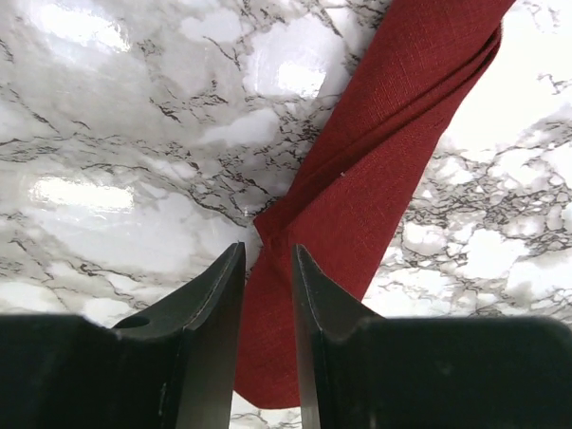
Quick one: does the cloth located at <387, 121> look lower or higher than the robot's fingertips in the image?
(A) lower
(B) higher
B
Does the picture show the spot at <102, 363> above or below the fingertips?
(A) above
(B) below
B
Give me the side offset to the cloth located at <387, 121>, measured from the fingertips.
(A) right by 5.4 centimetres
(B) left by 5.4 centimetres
A
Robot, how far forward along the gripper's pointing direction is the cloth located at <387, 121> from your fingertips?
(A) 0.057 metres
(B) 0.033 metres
A
